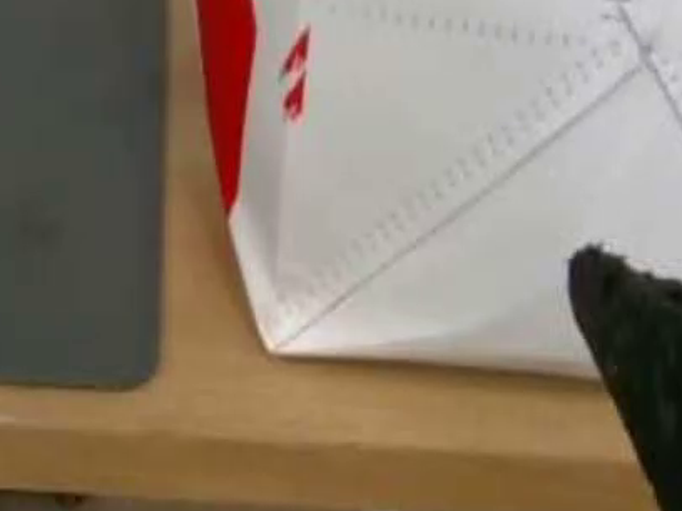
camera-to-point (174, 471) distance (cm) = 28.3
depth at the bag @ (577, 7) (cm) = 26.3
